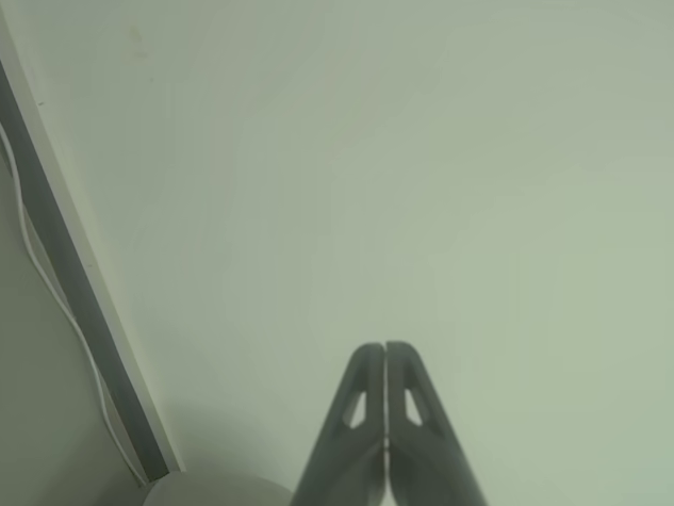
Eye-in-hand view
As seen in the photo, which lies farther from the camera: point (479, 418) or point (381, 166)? Point (479, 418).
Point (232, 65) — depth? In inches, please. 25.3 inches.
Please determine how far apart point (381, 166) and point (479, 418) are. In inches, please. 16.9 inches.
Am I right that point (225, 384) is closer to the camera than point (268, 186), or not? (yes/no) No.
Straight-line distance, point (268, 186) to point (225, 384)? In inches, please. 13.5 inches.
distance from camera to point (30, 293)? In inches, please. 29.0 inches.
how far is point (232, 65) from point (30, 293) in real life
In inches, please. 16.2 inches.
